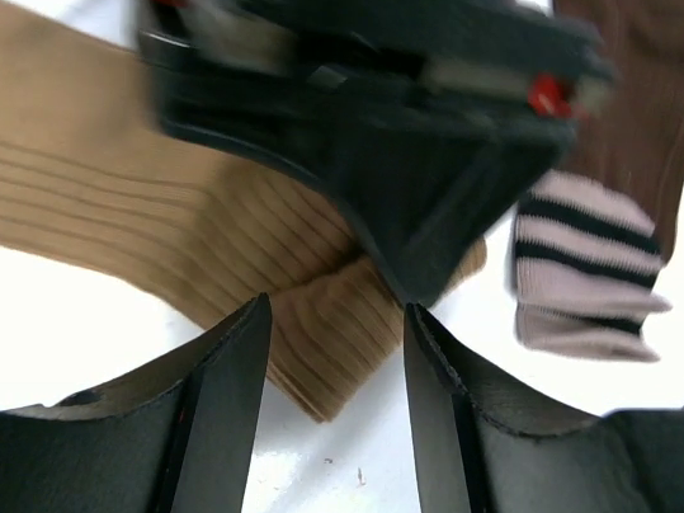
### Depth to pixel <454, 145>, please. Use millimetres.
116 millimetres

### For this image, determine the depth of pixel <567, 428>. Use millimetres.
44 millimetres

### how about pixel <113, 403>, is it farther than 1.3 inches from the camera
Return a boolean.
True

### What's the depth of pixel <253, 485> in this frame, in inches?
7 inches

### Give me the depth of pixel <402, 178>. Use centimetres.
12 centimetres

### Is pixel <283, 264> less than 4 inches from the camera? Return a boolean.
False

